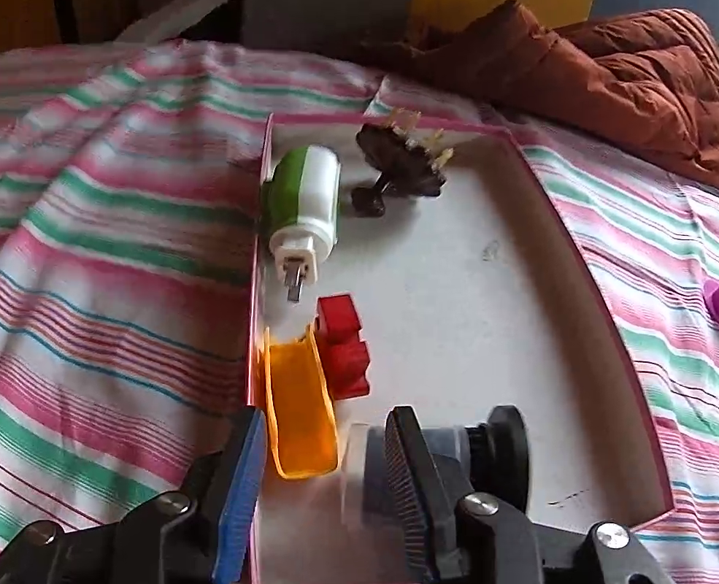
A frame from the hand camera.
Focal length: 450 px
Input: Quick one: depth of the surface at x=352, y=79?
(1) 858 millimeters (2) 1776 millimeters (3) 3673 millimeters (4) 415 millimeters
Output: 4
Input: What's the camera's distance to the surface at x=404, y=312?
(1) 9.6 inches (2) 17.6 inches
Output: 1
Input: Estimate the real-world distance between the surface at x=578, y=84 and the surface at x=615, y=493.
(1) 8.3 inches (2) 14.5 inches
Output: 2
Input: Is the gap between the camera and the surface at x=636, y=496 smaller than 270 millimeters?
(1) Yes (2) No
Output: 1
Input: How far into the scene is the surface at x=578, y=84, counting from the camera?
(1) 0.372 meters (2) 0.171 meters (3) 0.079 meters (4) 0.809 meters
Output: 1
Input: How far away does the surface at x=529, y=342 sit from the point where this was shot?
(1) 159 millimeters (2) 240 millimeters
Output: 2
